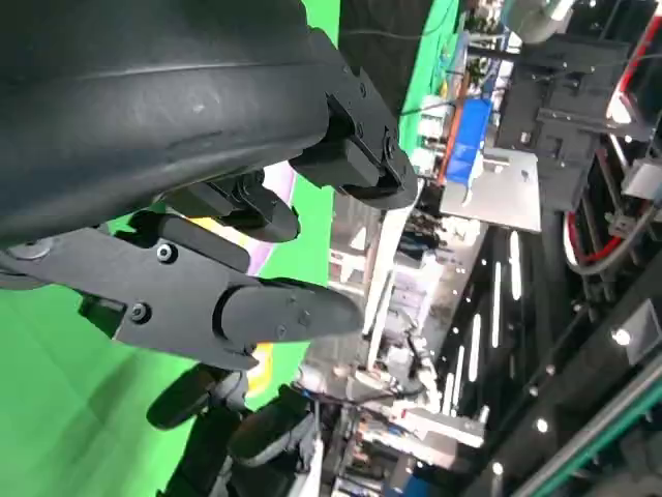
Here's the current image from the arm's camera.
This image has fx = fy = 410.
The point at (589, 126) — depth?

Roughly 217 centimetres.

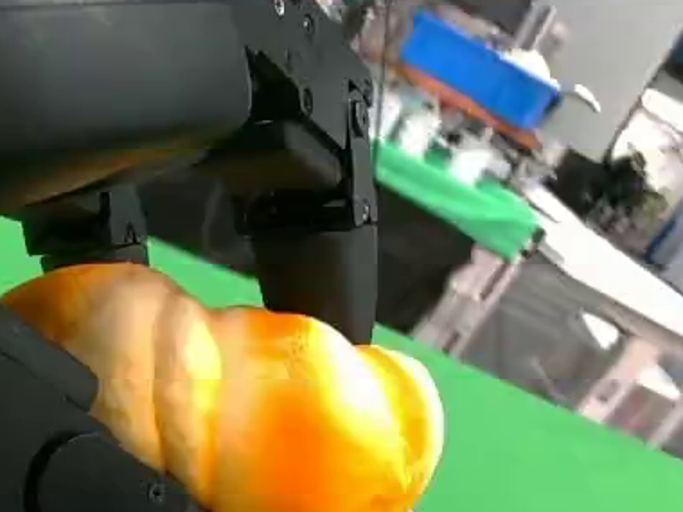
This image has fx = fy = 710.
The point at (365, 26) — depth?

Roughly 241 centimetres.

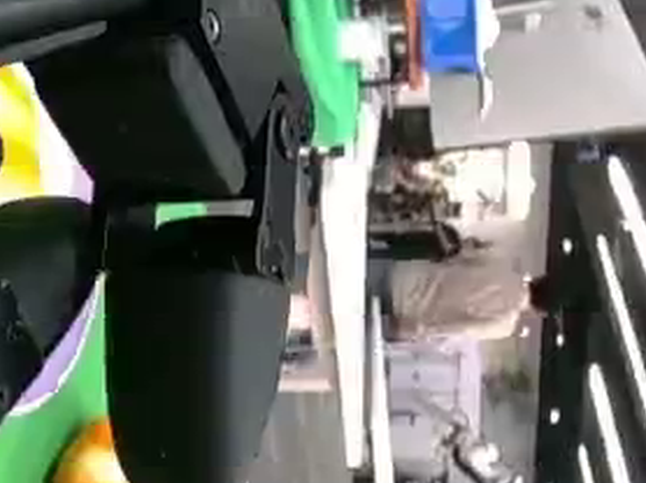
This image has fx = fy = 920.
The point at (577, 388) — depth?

Roughly 609 centimetres.

